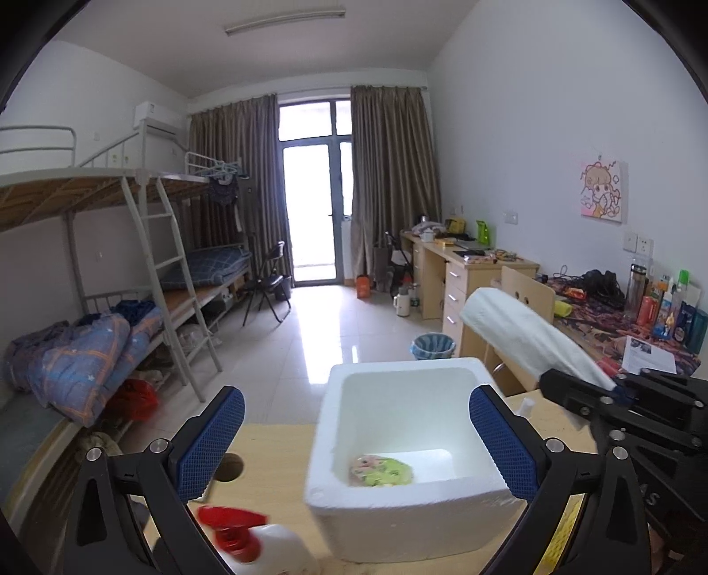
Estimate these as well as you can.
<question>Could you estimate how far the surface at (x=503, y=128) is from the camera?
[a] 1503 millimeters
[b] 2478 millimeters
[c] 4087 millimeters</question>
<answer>a</answer>
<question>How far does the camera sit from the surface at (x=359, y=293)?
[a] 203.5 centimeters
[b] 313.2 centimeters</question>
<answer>b</answer>
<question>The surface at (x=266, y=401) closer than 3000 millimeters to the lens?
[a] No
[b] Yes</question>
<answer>b</answer>
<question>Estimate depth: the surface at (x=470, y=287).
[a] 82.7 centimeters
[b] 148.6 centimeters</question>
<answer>b</answer>
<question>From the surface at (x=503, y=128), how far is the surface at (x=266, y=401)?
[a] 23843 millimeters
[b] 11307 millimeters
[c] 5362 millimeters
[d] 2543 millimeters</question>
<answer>d</answer>
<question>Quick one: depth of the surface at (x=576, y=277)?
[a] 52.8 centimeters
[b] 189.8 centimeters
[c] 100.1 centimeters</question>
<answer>c</answer>
